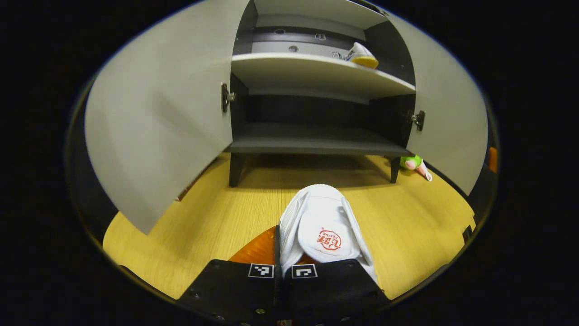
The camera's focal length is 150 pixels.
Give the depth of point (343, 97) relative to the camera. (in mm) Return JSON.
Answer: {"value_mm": 444}
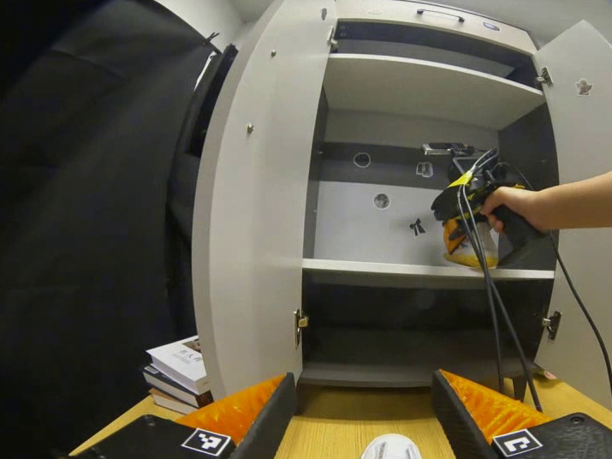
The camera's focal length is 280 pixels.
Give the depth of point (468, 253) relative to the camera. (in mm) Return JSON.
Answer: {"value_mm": 352}
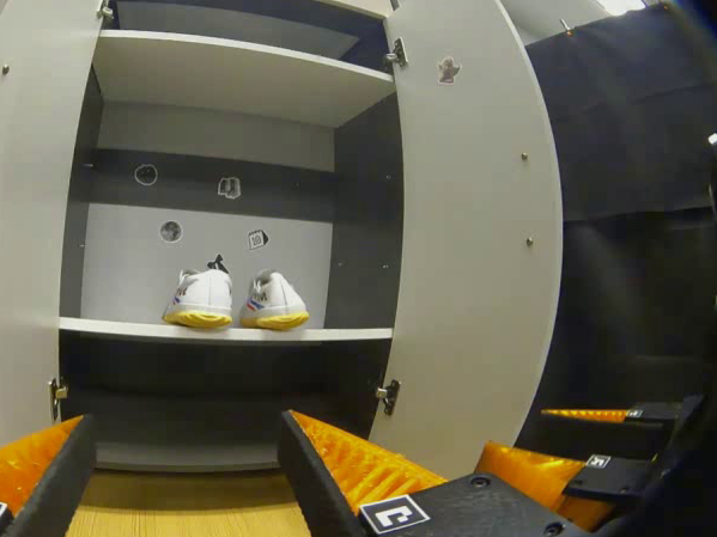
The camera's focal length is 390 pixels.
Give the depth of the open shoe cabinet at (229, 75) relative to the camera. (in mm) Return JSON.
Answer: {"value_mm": 506}
